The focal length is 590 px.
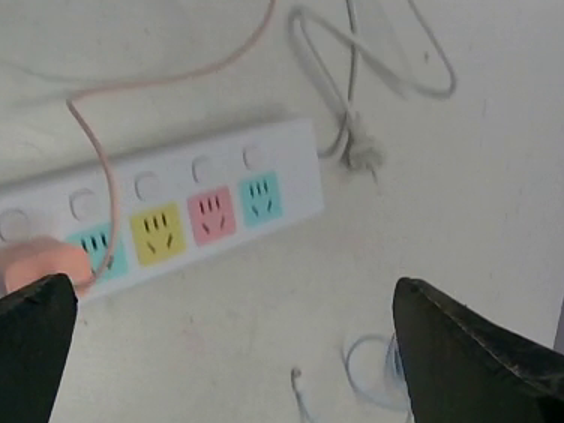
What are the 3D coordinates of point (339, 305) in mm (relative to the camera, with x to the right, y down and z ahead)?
(51, 84, 526)

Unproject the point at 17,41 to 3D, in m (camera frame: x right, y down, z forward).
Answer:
(-0.153, -0.099, 0.334)

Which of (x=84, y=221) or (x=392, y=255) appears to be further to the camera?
(x=392, y=255)

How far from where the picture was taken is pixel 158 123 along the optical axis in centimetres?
39.7

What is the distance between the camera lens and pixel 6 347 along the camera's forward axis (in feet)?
0.357

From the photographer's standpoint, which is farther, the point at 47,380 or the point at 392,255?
the point at 392,255

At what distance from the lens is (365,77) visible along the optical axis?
1.710 feet

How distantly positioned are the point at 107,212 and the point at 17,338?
24.0cm

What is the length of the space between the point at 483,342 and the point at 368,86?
44.7cm

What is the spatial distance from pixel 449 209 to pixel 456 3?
20.5 centimetres

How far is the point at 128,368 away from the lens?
398 millimetres

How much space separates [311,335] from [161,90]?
0.798ft

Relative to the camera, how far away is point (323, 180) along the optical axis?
0.500m

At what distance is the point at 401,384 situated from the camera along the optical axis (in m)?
0.595

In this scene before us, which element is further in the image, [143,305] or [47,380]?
[143,305]

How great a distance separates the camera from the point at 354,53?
508mm

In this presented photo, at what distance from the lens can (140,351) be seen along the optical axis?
0.403m

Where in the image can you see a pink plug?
[36,266]
